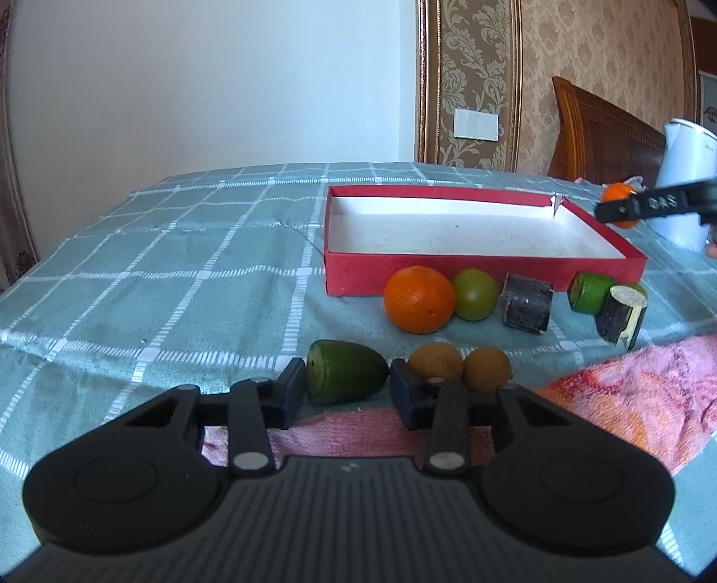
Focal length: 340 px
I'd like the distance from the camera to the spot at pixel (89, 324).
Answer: 19.6 cm.
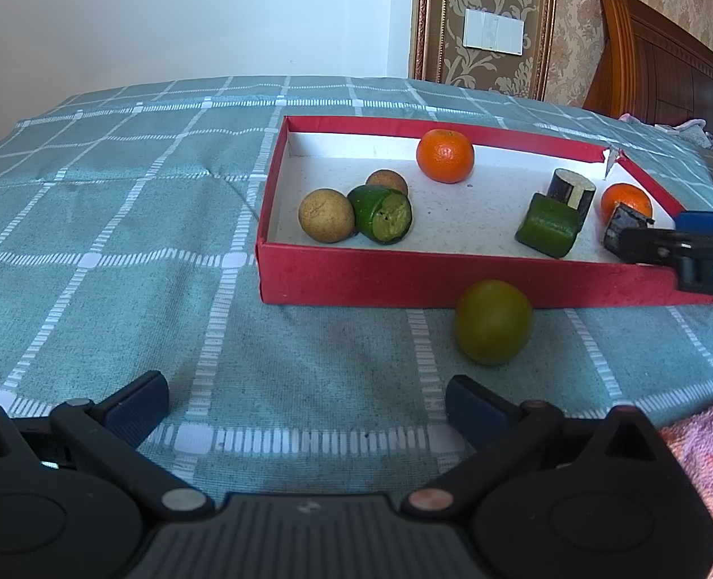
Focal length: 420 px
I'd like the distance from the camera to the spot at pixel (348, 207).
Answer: 21.5 cm.
